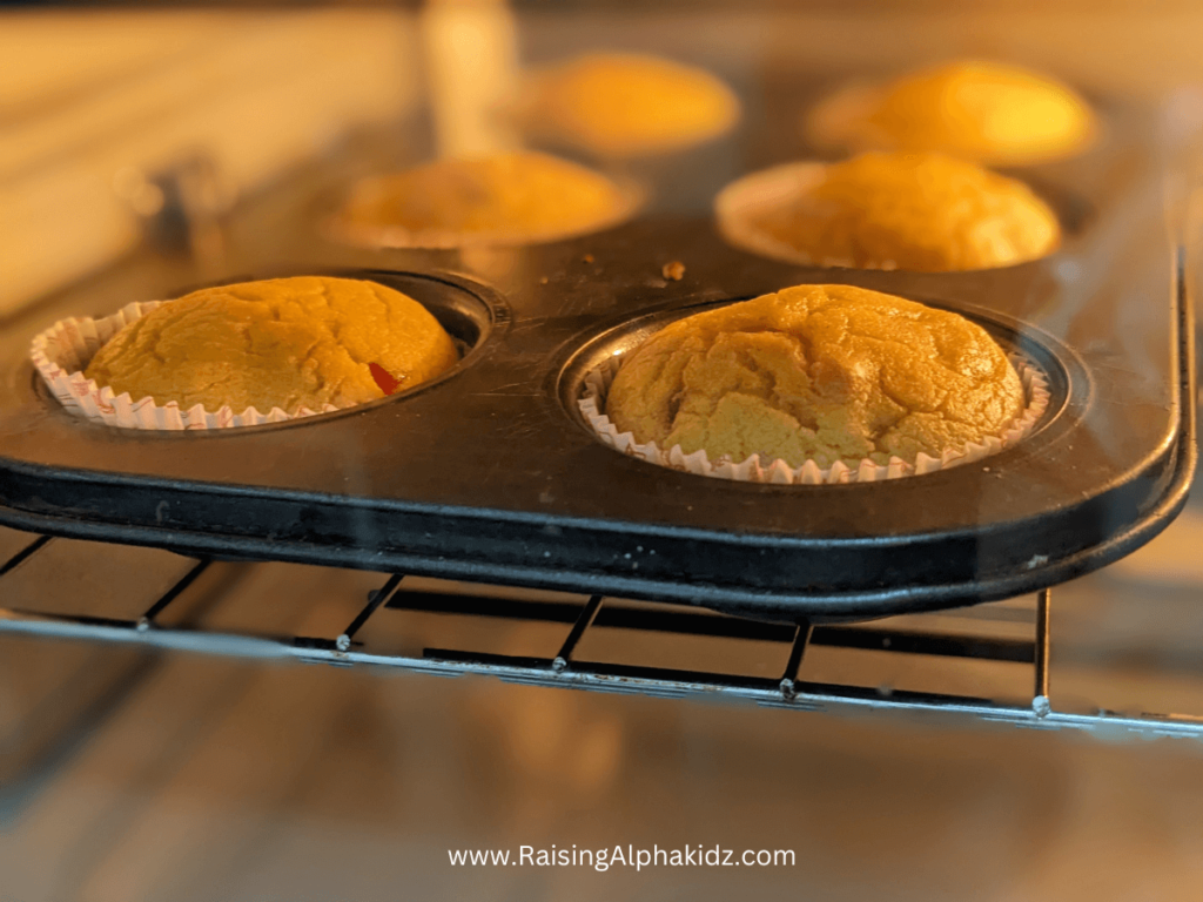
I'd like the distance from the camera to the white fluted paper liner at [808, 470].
about 25.0 cm
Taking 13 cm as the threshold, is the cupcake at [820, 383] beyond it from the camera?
yes
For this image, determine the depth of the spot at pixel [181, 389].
about 27.8 cm
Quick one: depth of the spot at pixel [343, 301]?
about 29.8 cm
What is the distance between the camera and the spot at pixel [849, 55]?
about 27.0 cm
